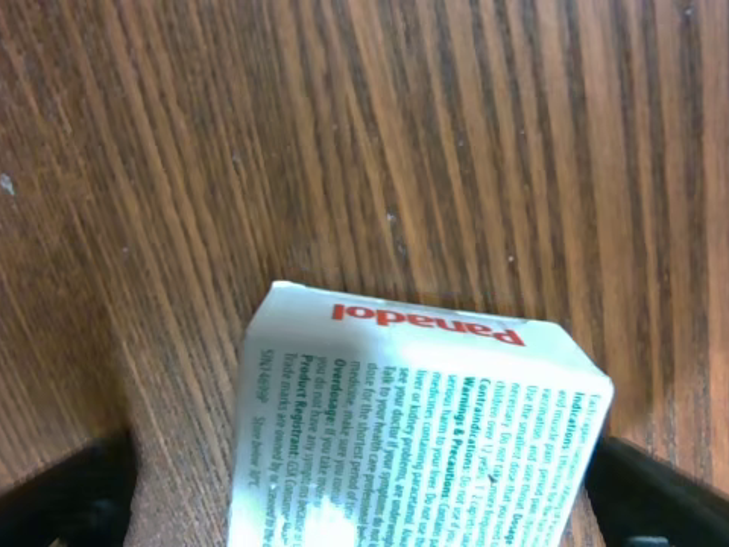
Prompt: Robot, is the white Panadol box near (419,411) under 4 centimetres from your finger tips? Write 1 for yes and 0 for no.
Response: 1

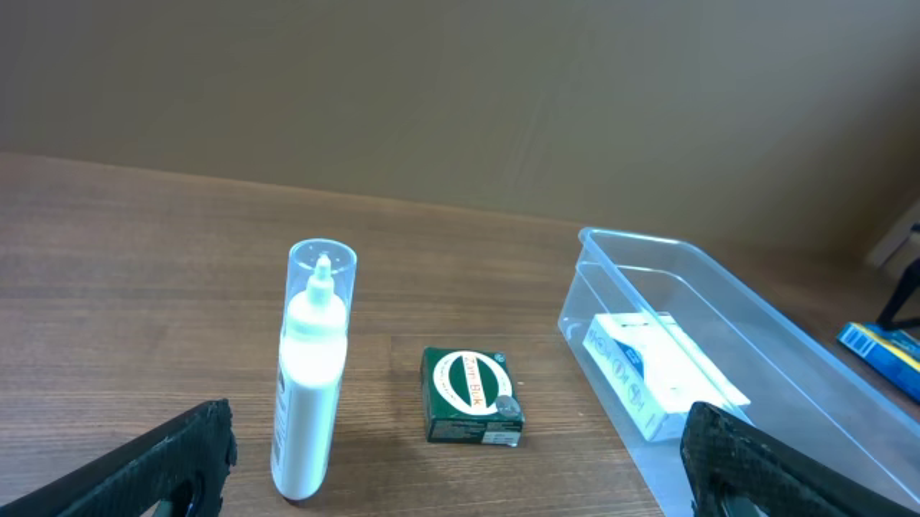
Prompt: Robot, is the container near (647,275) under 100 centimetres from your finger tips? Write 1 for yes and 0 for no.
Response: 1

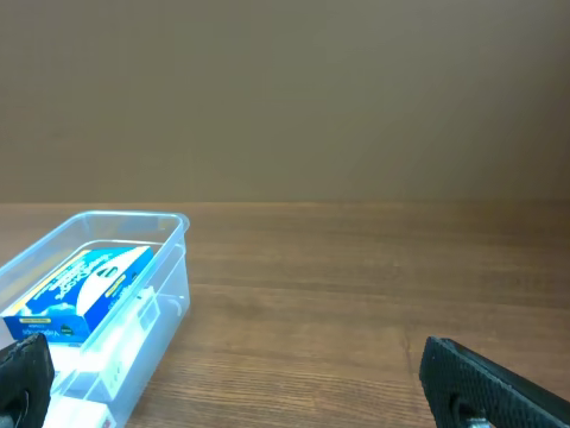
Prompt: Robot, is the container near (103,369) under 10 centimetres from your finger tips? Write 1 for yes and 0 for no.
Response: 0

